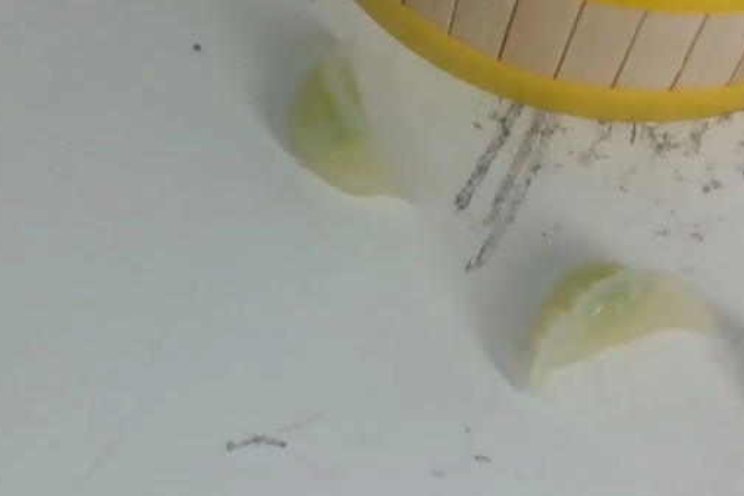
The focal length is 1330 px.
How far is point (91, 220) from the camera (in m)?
0.402
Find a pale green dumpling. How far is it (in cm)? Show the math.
Position in the image: (333, 140)
Edge pixels: (311, 71), (359, 196)
Span in pixels = √((359 - 311)² + (196 - 71)²) = 134 px
True span ≈ 4.1 cm
Distance = focal length × true span / span in pixels = 1330 × 4.1 / 134 = 40.7 cm
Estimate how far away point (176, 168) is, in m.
0.413
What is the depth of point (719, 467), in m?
0.382
